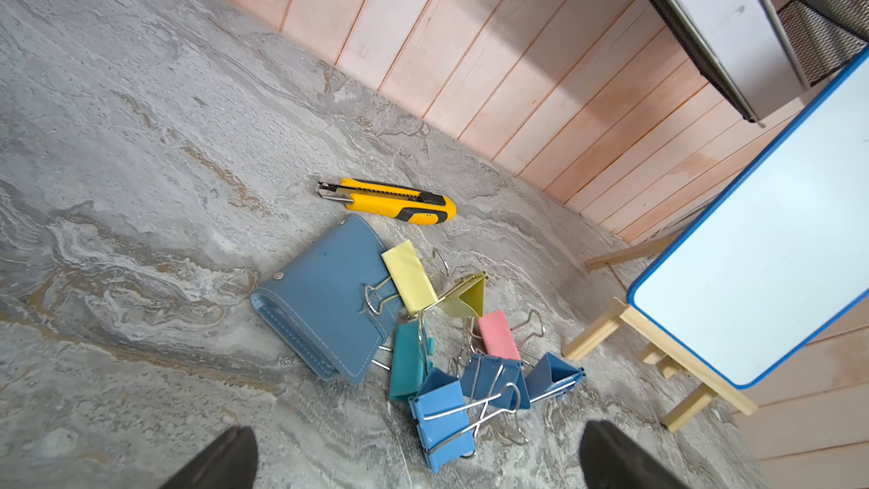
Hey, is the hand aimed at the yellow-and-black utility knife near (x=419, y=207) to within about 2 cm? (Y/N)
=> N
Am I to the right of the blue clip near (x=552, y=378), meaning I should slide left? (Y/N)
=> N
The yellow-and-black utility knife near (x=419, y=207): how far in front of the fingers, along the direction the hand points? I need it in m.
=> ~0.246 m
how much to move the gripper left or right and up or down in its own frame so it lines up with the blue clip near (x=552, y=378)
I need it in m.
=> right: 0.110 m / down: 0.135 m
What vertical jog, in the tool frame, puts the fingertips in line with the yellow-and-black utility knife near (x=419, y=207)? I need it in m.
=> down: 0.037 m
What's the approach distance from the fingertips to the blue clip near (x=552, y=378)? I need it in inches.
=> ~5.6 in
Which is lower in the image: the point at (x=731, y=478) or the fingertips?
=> the point at (x=731, y=478)
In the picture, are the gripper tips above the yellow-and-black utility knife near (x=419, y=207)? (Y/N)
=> N
